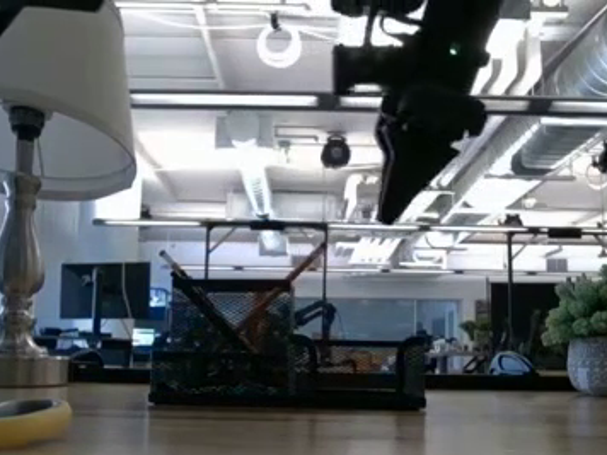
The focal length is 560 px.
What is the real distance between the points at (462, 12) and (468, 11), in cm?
0.4
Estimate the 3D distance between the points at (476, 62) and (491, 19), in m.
0.031
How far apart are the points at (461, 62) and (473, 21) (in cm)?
2.9
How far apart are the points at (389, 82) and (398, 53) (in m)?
0.021
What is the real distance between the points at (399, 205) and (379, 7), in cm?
15.7
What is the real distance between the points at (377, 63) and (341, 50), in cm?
3.0
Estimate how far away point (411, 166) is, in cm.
43.6
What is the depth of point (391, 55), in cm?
40.9
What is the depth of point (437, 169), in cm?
43.0
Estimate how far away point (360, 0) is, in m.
0.441
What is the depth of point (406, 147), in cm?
43.2
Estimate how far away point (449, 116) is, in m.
0.362
